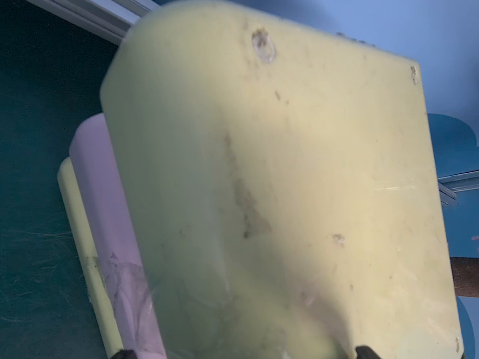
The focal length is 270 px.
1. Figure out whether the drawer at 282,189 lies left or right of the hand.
right
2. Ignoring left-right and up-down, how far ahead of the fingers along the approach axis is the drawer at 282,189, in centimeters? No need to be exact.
approximately 1 centimeter
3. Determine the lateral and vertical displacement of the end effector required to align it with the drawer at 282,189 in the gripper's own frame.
11 mm to the right, then 50 mm up
